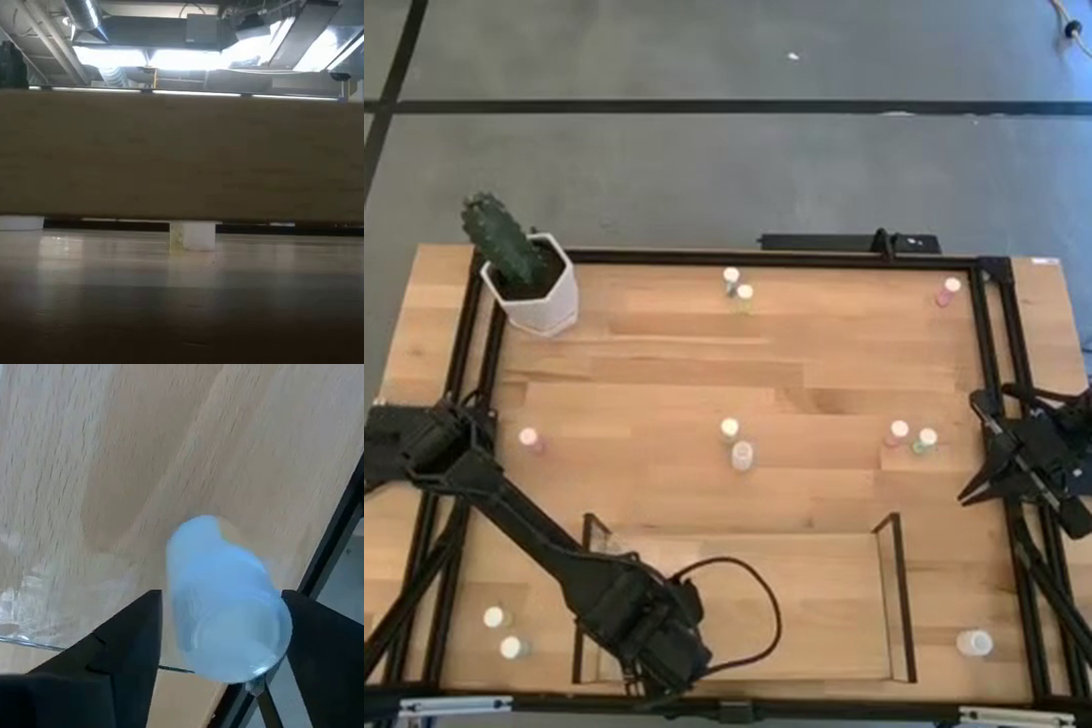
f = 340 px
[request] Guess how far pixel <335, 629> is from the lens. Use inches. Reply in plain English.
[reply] Roughly 2.9 inches.
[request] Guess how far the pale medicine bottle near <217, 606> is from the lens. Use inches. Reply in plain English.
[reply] Roughly 3.6 inches.
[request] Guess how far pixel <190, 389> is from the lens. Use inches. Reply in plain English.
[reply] Roughly 4.9 inches.
